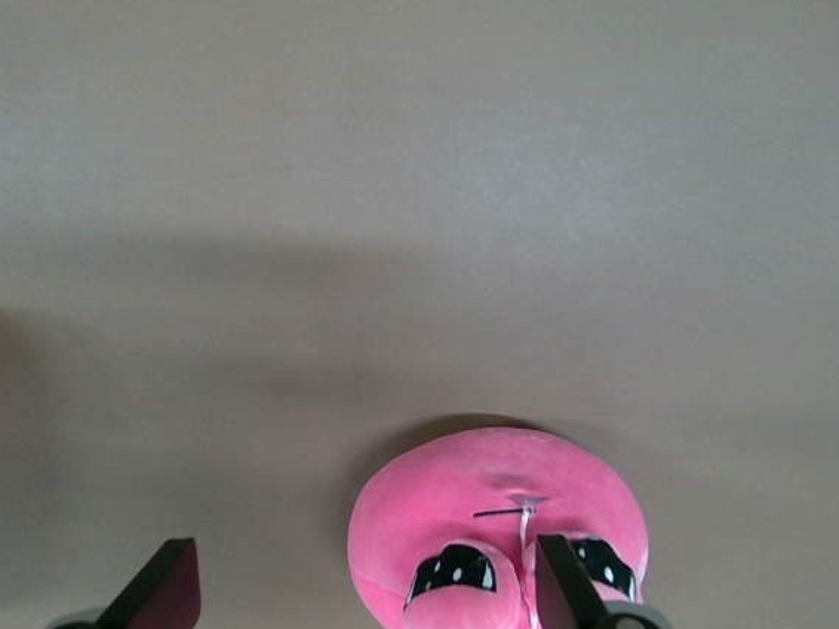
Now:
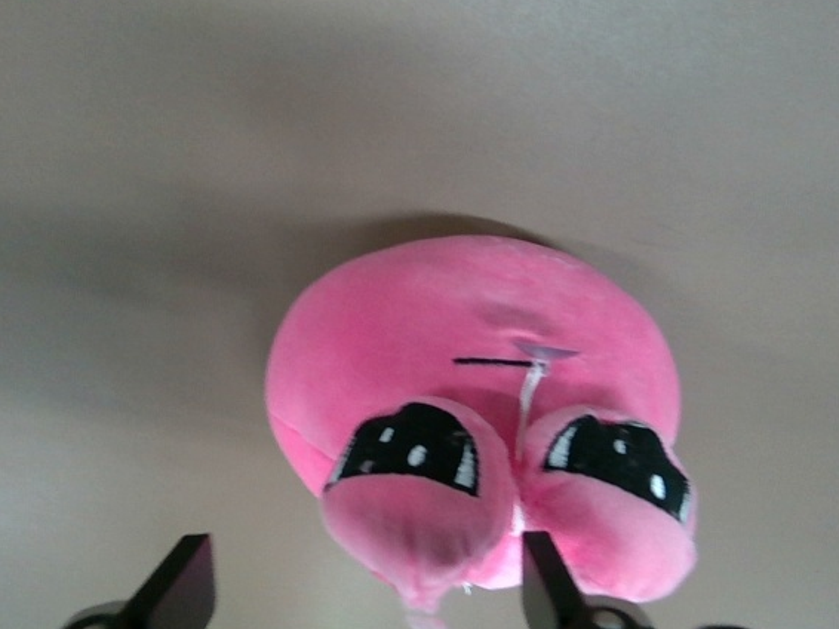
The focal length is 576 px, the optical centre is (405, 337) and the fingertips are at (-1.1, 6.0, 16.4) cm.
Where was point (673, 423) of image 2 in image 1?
[638, 540]
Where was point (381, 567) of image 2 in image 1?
out of view
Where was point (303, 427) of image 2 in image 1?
[380, 578]
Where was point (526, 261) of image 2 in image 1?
[512, 442]
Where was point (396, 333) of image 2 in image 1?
[434, 502]
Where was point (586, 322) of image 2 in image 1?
[558, 477]
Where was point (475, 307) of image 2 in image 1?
[482, 478]
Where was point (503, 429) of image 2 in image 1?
[509, 553]
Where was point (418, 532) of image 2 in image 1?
[464, 619]
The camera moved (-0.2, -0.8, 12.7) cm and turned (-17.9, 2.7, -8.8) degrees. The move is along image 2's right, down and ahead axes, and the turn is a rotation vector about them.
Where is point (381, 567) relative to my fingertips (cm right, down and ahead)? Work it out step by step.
Match in image 1: out of view, so can't triangulate
Depth ≈ 15.4 cm
Right of the camera = (x − centre x) × depth / focal length = (381 − 405) × 15.4 / 576 = -0.6 cm
Down from the camera = (y − centre y) × depth / focal length = (567 − 337) × 15.4 / 576 = 6.1 cm
From the fingertips = (right, down, depth) − fingertips = (-0.6, 6.1, 15.4) − (-1.1, 6.0, 16.4) = (0.5, 0.1, -1.0) cm
Would the fingertips close on that exact spot? yes
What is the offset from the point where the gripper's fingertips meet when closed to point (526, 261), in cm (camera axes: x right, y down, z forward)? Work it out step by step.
Match in image 1: (512, 442)
Lens distortion: small
Without the rotation = (512, 442) rotated by (17.9, -2.7, 8.8) degrees = (480, 274)
Shift in x = 480 − 526 = -46 px
Pixels from centre = 480 − 405 = 75 px
Depth = (focal length × move right − pixels from centre × move ahead) / shift = (576 × (-0.2) − 75 × 12.7) / (-46) = (-115.2 − 952.5) / (-46) = -1067.7 / (-46) = 23.2 cm
Right of the camera = (x − centre x) × depth / focal length = (526 − 405) × 23.2 / 576 = 4.9 cm
Down from the camera = (y − centre y) × depth / focal length = (261 − 337) × 23.2 / 576 = -3.1 cm
From the fingertips = (right, down, depth) − fingertips = (4.9, -3.1, 23.2) − (-1.1, 6.0, 16.4) = (6.0, -9.1, 6.8) cm
Would the fingertips close on that exact spot? no
